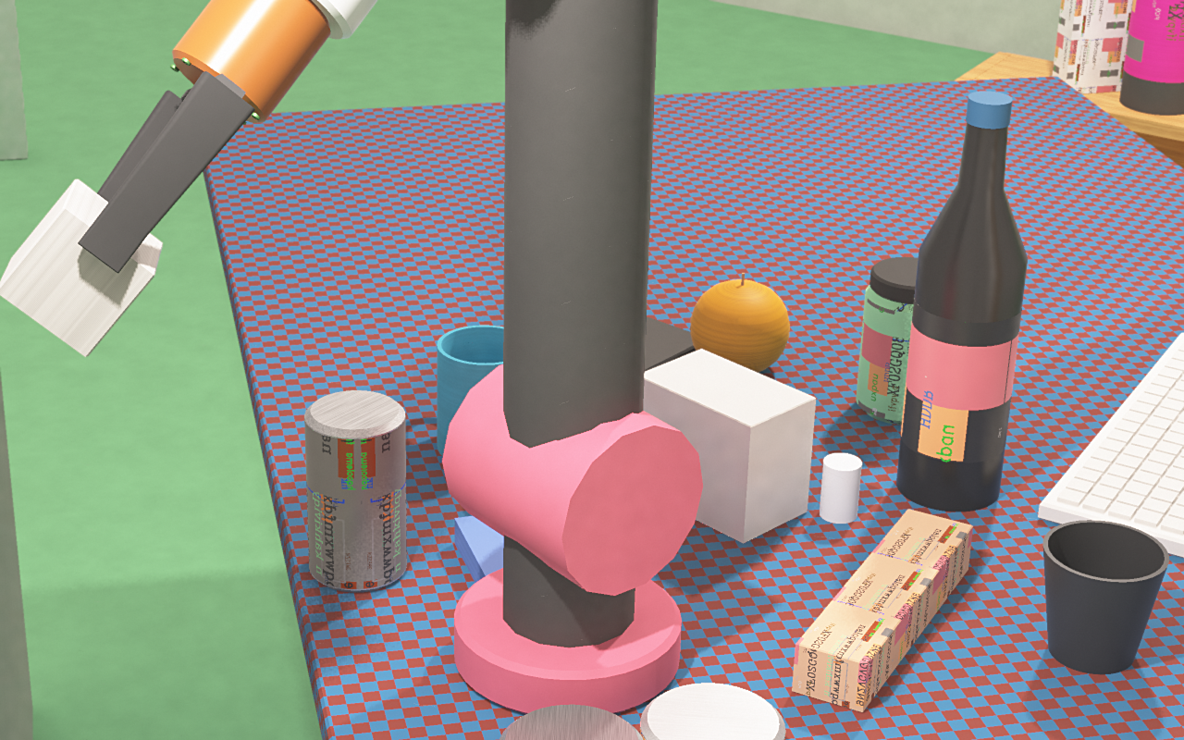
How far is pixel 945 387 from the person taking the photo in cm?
155.8

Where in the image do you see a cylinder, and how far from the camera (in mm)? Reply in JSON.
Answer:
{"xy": [840, 487], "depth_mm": 1564}

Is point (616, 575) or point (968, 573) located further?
point (968, 573)

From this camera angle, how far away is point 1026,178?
2242 mm

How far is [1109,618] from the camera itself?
1380 mm

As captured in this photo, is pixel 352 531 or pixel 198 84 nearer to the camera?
pixel 198 84

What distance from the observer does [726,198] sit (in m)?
2.17

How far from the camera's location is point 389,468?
1.44 m

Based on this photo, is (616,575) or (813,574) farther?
(813,574)

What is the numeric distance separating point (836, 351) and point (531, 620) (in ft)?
1.88

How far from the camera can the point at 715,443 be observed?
1.54 m

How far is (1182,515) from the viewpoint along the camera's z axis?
1566 mm

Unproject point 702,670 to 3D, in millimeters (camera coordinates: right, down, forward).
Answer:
(70, 190, 1398)

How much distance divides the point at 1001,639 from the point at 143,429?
2060 mm

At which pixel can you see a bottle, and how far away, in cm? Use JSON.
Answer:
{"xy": [965, 328], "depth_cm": 153.5}

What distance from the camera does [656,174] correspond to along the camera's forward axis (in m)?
2.22

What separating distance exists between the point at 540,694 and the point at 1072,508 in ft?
1.50

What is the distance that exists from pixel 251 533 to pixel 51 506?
0.957ft

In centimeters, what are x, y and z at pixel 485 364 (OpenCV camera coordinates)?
(-7.8, -0.4, 160.3)
